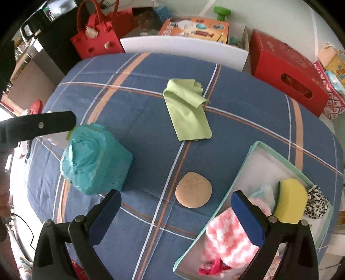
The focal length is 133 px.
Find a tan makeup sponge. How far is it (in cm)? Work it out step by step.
Pixel: (193, 190)
Opposite edges: (184, 206), (203, 176)
Apparent size = √((203 − 184)² + (206 − 176)²) = 36 px
Real size ≈ 5.0 cm
Distance from the camera = focal length × real size / apparent size = 133 × 5.0 / 36 = 18.5 cm
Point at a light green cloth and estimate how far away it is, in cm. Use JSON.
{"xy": [186, 110], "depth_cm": 21.3}
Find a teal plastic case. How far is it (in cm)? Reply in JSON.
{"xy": [95, 159], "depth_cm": 12.8}
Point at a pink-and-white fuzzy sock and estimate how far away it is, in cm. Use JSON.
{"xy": [226, 237], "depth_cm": 11.9}
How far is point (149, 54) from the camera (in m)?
0.298
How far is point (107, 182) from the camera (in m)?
0.148
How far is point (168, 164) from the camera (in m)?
0.203
